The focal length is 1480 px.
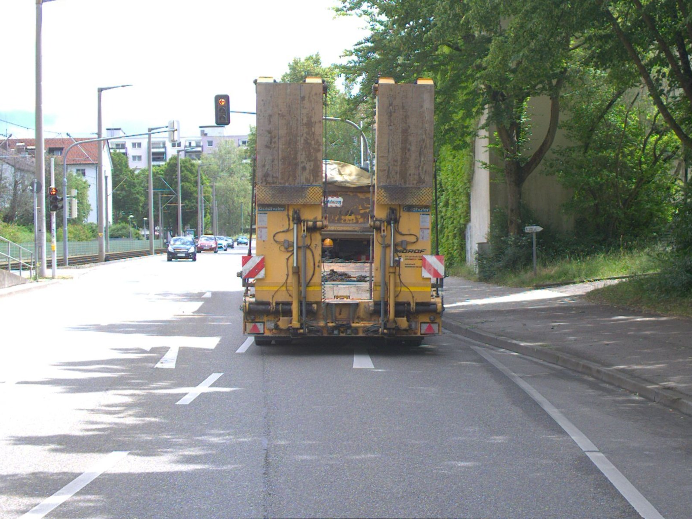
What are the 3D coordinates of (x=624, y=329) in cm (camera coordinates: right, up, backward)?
(410, -103, -2182)

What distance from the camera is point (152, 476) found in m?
9.60

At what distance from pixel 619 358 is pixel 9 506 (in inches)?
408

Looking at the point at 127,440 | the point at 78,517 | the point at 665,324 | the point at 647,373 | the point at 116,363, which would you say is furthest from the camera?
the point at 665,324

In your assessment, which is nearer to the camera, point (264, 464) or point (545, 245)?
point (264, 464)

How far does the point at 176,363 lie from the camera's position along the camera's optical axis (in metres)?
18.1

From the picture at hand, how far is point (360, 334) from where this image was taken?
18443 millimetres

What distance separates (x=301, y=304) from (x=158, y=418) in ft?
19.0

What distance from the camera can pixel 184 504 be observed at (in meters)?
8.63

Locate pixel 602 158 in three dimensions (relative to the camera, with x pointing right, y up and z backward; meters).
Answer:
(6.73, 2.63, -38.78)

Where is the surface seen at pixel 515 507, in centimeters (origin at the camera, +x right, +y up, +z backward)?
(98, -143, -860)

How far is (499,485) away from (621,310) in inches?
693

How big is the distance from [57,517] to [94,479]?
1.21 metres

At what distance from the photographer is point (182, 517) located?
8.21 metres

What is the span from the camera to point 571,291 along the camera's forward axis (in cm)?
3280

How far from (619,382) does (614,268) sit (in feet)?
67.2

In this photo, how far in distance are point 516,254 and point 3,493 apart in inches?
1275

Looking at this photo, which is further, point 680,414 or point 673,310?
point 673,310

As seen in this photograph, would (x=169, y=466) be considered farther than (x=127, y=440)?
No

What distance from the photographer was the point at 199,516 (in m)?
8.20

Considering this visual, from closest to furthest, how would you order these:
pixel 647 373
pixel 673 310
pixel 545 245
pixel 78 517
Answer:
pixel 78 517 → pixel 647 373 → pixel 673 310 → pixel 545 245

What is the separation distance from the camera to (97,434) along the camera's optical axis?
11617 mm

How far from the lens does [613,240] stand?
3930 centimetres
